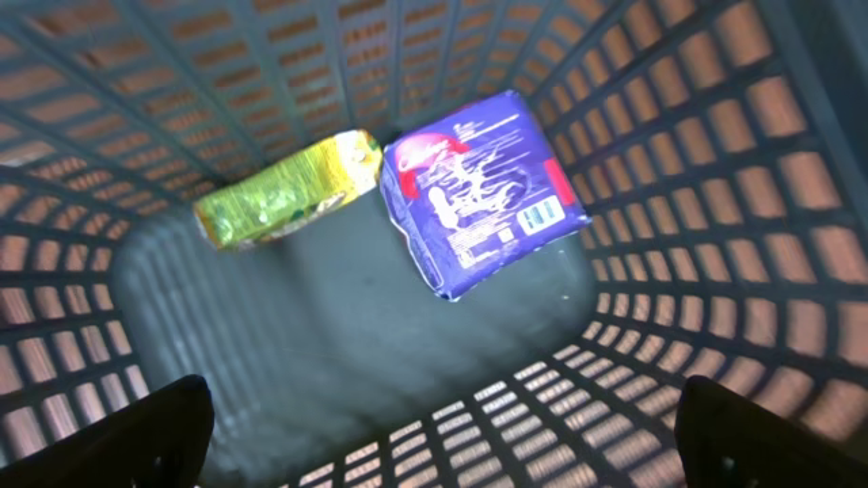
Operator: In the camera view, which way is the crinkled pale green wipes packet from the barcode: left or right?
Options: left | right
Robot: left
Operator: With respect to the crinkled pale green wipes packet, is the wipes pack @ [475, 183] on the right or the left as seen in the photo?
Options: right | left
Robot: right
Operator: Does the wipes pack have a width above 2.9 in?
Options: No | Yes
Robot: Yes
